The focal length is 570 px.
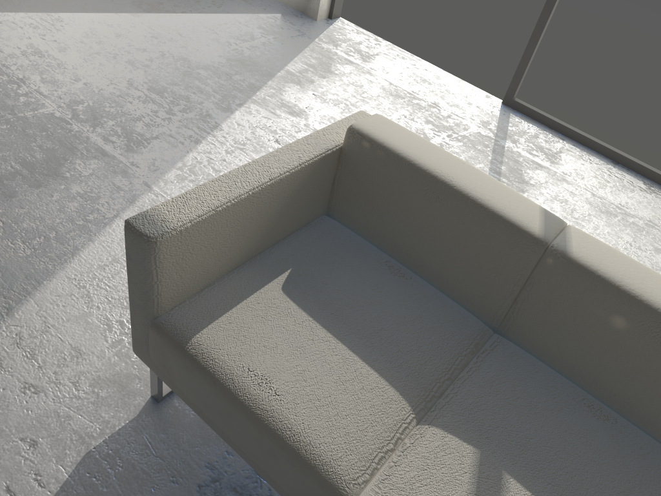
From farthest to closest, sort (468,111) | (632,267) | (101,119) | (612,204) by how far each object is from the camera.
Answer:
1. (468,111)
2. (612,204)
3. (101,119)
4. (632,267)

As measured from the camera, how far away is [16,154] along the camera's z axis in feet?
6.95

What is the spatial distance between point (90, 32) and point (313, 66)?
1.15 m

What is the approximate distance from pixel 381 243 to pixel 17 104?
1.73m

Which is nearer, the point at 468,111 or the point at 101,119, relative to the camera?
the point at 101,119

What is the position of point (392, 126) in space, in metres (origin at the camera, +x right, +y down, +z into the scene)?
(0.16, -0.31, 1.48)

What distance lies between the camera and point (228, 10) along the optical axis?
3.45 m

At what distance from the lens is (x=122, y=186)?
6.89 ft

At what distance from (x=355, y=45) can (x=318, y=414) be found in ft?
9.05

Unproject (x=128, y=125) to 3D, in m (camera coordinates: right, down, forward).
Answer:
(-0.84, -0.51, 2.39)

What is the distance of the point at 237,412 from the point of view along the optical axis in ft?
3.76

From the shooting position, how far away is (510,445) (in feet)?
3.84

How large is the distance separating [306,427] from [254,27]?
9.14 feet

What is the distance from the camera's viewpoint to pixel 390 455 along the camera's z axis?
1128 mm

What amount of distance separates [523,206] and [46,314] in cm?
133

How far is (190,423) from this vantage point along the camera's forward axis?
148 cm

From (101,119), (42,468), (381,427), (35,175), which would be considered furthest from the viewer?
(101,119)

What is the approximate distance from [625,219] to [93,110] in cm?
238

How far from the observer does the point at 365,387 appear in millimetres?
1206

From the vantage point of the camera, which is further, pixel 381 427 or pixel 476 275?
pixel 476 275

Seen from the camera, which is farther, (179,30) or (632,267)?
(179,30)

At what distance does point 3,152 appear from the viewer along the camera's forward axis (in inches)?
83.2

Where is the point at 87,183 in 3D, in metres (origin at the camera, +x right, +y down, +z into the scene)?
(-0.88, -0.24, 2.08)
